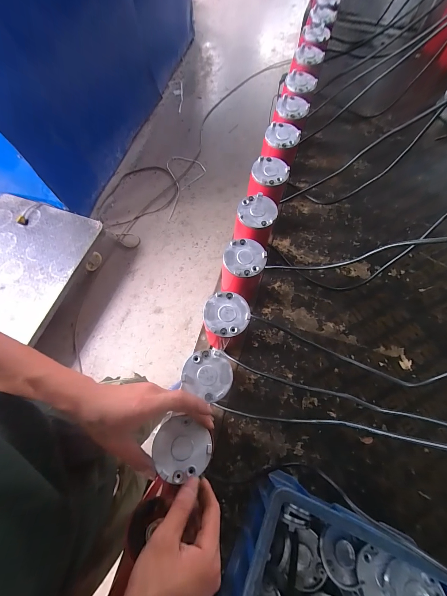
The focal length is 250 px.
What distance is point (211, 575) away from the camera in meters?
0.230

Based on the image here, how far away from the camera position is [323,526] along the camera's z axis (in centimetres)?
39.8

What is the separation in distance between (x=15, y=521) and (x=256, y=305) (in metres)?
0.489

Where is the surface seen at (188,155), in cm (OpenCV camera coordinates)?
(-25.6, -106.2, 183.0)

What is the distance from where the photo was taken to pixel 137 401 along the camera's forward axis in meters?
0.290

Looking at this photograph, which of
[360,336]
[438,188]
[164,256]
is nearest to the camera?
[360,336]

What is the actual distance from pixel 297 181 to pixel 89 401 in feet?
2.417

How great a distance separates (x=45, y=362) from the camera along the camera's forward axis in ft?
1.080

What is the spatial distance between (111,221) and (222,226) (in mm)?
750

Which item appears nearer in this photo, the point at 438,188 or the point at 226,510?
the point at 226,510

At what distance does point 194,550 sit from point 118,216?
70.27 inches

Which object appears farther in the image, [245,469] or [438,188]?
[438,188]

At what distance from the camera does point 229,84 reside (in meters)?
2.184

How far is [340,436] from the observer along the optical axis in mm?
493

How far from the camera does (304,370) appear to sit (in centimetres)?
53.9

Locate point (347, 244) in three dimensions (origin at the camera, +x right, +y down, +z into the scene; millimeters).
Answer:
(327, -140, 647)

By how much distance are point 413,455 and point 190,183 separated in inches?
72.18

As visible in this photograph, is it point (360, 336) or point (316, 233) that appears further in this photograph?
point (316, 233)

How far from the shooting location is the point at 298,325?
0.574m

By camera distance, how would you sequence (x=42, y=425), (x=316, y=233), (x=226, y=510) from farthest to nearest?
(x=316, y=233) → (x=226, y=510) → (x=42, y=425)

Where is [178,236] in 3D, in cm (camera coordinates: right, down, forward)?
(-29.5, -40.5, 161.4)

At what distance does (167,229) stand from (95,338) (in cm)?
80.1

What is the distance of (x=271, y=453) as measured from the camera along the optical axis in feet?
1.583
